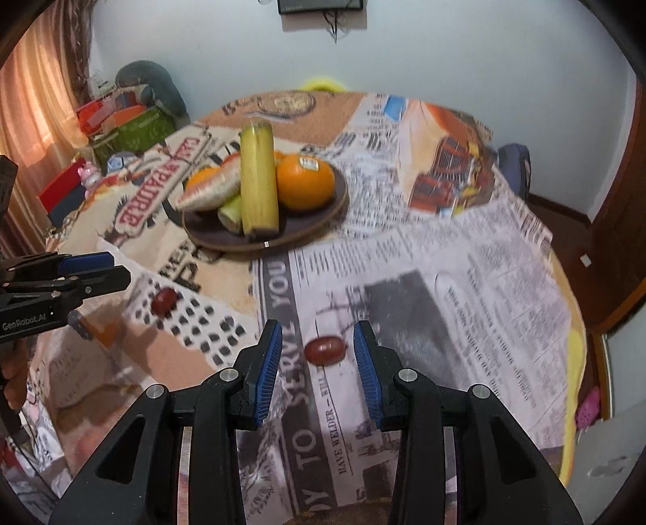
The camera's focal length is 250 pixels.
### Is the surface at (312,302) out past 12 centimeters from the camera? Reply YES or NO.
YES

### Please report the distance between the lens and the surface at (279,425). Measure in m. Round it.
Looks like 0.14 meters.

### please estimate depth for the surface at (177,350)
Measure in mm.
It's about 169 millimeters away.

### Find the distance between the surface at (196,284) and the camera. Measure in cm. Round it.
The depth is 21 centimeters.

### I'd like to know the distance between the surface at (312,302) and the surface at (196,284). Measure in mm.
Just about 109 millimeters.

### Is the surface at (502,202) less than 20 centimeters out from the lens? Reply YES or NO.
NO

